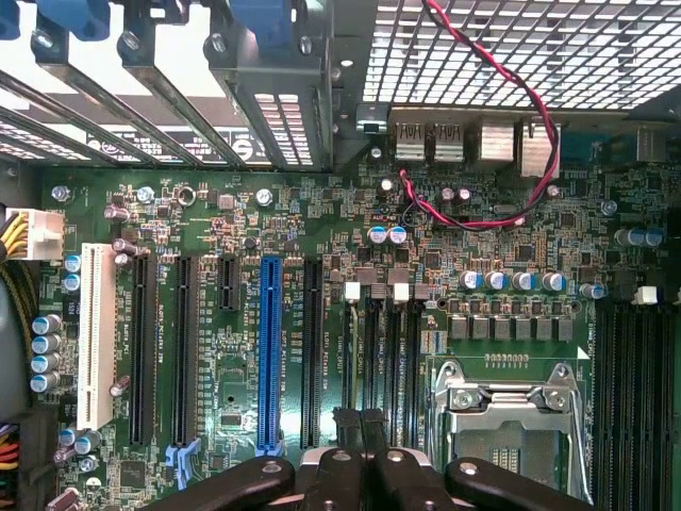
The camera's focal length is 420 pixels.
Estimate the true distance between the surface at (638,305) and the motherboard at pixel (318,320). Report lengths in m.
~0.152 m
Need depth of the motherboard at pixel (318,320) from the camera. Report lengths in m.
~0.203 m
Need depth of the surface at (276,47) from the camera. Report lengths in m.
~0.096 m
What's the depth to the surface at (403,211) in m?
~0.207 m
